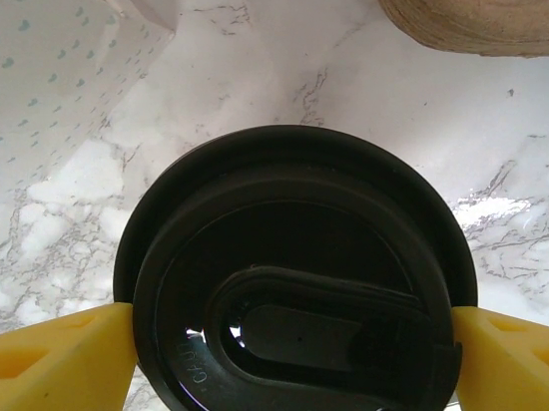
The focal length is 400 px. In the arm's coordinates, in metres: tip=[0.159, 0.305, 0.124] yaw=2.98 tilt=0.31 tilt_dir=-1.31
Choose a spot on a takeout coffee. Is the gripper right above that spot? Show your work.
Takeout coffee: pixel (290, 242)
Going straight down, the gripper lands at: (292, 324)
Gap right in the picture ≈ 0.001 m
Gap up in the picture ≈ 0.021 m
Picture right, in the arm's axes = (cos(yaw), sin(yaw)) = (cos(2.98), sin(2.98)) = (-0.987, 0.161)
Picture up, in the arm's axes = (-sin(yaw), cos(yaw)) = (-0.161, -0.987)
Move = gap right * picture right + gap up * picture up = 0.001 * (-0.987, 0.161) + 0.021 * (-0.161, -0.987) = (-0.004, -0.021) m
Target = tip + move = (0.159, 0.305) + (-0.004, -0.021) = (0.155, 0.284) m
Length of the move = sqrt((-0.004)^2 + (-0.021)^2) = 0.021 m
Lined up (within 0.02 m)? 0.021 >= 0.02, so no
